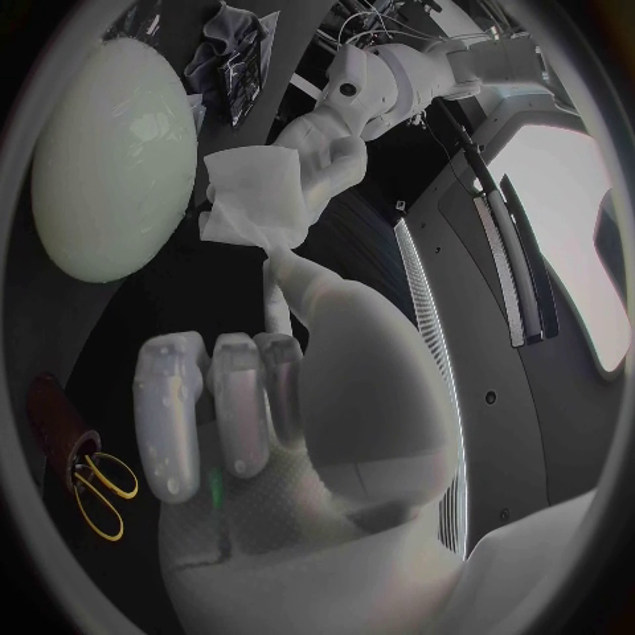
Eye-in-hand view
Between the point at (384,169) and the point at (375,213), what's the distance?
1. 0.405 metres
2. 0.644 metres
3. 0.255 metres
2.
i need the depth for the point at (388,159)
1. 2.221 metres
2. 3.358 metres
1.
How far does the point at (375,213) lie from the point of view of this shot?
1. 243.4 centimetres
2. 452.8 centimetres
1.
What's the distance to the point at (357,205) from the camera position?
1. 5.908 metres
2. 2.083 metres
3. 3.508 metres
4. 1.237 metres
2.
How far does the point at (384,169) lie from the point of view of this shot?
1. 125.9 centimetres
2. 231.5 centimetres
2.
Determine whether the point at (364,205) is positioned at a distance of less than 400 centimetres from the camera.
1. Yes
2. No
1.
